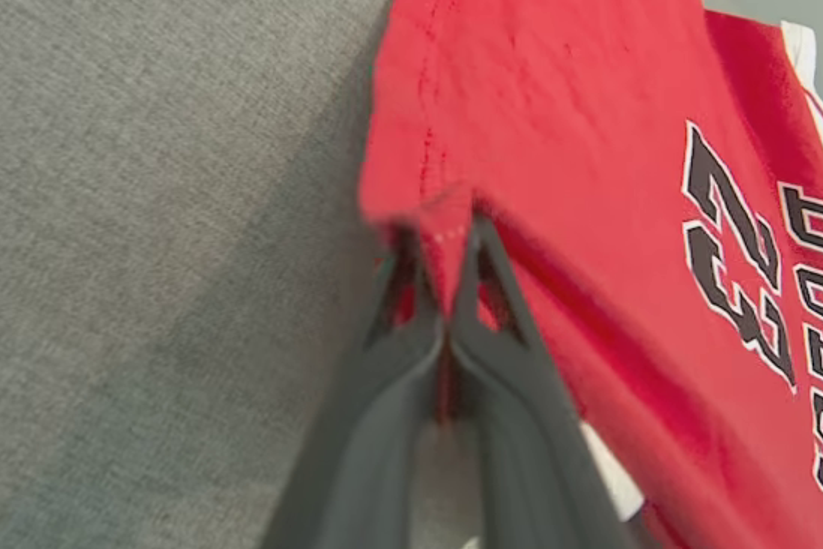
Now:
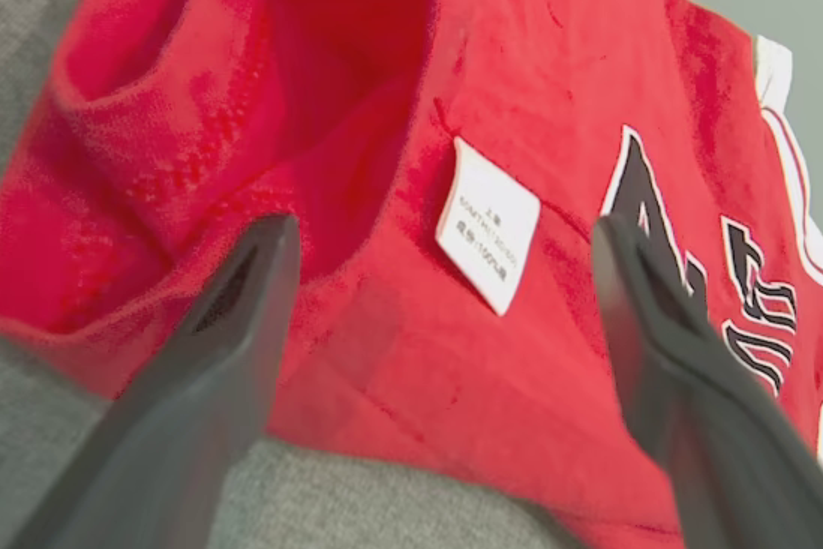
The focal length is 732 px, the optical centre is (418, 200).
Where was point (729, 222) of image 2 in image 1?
[783, 185]
